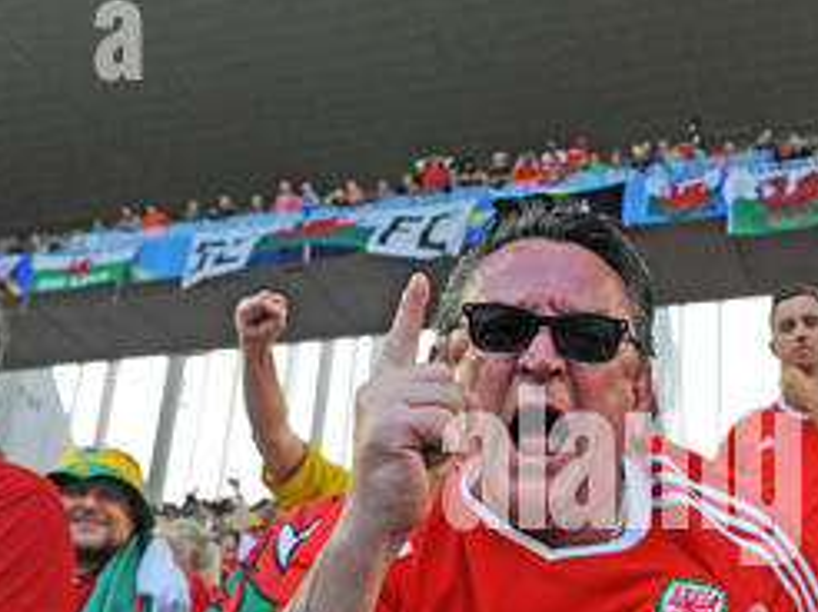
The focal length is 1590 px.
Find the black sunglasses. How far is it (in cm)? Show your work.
Position in the image: (527, 324)
Opposite edges: (467, 320), (623, 337)
Size in the image = √((623 - 467)² + (337 - 320)²) = 157 px
Physical size ≈ 12.8 cm
Distance from the camera = focal length × physical size / size in the image = 1590 × 12.8 / 157 = 129.6 cm
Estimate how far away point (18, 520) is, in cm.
151.2
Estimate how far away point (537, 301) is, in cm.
131.6
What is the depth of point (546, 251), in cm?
135.8
